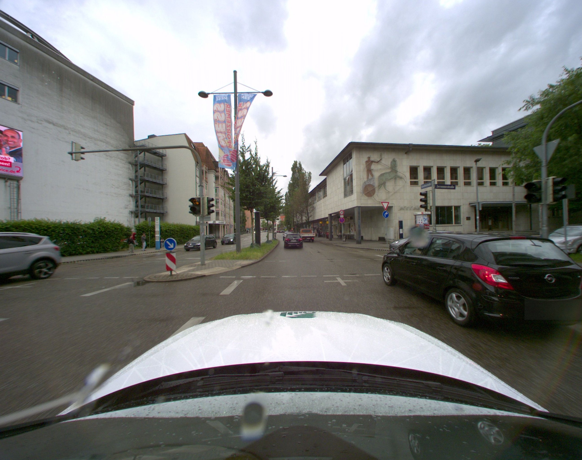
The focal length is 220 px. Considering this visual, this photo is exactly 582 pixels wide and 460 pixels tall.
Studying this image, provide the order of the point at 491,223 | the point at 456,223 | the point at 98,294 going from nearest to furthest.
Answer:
the point at 98,294
the point at 456,223
the point at 491,223

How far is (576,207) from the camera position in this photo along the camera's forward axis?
68.2ft

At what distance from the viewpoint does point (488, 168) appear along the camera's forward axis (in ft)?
78.8

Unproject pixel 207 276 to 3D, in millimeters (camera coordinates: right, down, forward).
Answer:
(-3087, 1655, 7649)

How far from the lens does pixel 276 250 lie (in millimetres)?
18990

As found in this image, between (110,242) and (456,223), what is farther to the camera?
(456,223)

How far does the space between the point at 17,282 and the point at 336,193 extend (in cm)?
2623

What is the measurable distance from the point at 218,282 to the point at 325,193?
34.1 meters

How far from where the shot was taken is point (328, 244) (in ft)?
89.7

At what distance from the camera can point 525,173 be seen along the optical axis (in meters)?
10.5

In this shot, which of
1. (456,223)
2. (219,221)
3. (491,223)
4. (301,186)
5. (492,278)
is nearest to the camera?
(492,278)

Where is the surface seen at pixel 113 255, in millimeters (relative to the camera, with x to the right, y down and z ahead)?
(-14886, 2177, 17808)

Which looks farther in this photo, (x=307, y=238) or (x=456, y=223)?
(x=307, y=238)

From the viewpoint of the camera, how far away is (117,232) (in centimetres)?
2053

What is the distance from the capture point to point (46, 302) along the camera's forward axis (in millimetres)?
5084

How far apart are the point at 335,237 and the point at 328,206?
9.25m

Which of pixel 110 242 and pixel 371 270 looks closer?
pixel 371 270

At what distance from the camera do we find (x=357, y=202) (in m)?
22.1

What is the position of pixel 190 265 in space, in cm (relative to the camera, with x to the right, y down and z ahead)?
(-486, 167, 1015)

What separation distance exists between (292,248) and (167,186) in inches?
1468

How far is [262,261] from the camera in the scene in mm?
11622

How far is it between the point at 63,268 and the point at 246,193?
33.6 ft

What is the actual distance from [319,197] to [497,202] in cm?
2659
